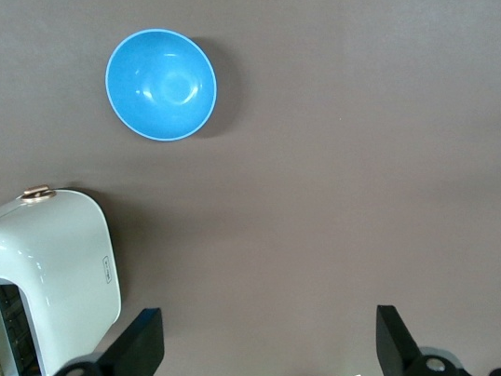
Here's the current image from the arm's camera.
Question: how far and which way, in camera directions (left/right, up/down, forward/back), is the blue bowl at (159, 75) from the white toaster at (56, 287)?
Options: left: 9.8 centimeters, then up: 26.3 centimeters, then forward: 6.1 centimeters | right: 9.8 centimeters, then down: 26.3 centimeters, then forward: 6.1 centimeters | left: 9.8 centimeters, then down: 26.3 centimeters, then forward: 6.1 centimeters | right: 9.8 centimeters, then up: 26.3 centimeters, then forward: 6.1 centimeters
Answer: right: 9.8 centimeters, then up: 26.3 centimeters, then forward: 6.1 centimeters

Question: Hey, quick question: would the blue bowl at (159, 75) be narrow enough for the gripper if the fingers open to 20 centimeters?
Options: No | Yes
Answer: Yes

